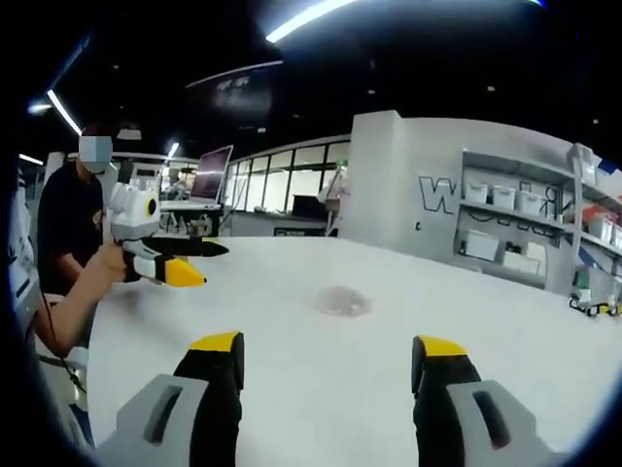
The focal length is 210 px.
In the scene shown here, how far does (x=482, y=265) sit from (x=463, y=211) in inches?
36.78

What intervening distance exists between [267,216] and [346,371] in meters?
2.75

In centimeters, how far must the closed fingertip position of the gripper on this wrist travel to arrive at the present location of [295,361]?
10.6

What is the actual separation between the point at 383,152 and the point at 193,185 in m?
2.78

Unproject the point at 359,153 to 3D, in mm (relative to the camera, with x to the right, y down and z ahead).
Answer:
(593, -1476, 3117)

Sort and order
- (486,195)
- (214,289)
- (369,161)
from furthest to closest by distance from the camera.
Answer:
(369,161) > (486,195) > (214,289)

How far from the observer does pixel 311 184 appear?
466.3 cm

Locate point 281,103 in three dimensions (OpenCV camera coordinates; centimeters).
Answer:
(-76.0, -255.2, 308.2)

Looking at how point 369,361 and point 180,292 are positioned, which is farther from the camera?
point 180,292

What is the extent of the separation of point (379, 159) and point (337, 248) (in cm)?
248.1

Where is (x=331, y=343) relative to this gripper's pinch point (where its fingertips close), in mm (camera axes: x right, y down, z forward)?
(0, 71, 110)

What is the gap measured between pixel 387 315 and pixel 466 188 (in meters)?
2.32

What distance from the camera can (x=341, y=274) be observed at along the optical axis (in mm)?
548

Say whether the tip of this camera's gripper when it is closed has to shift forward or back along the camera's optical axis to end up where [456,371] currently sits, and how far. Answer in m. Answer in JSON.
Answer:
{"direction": "back", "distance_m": 0.074}

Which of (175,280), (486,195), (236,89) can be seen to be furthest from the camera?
(486,195)

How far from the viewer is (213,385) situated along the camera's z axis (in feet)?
0.19

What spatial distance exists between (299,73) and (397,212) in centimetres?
256.3

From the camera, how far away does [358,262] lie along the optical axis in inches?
29.13

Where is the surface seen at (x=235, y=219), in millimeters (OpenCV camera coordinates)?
(-1389, -380, 3058)

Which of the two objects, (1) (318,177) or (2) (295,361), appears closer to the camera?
(2) (295,361)

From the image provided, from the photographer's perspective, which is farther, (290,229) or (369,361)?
(290,229)

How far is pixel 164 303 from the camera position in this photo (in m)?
0.23

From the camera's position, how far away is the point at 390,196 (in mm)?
2838

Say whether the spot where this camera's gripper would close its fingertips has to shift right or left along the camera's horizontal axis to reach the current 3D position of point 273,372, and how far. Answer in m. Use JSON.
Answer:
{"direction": "left", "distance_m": 0.060}

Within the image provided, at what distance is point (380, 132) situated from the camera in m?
2.85

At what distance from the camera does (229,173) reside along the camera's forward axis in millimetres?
5357

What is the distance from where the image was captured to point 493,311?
0.35 m
